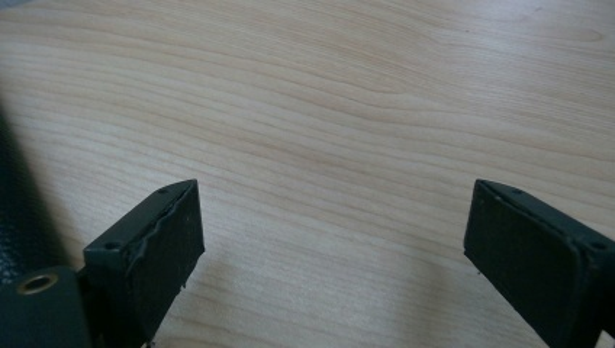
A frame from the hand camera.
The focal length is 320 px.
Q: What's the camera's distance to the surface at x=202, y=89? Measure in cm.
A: Close to 14.7 centimeters.
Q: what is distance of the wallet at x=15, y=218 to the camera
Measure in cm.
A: 10.0 centimeters or so.
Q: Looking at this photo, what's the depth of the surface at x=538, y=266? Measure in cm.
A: The depth is 6.7 centimeters.
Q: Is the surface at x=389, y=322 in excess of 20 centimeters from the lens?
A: no
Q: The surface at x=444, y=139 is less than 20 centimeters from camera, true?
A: yes
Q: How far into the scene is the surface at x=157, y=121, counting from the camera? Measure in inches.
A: 5.4 inches, roughly.
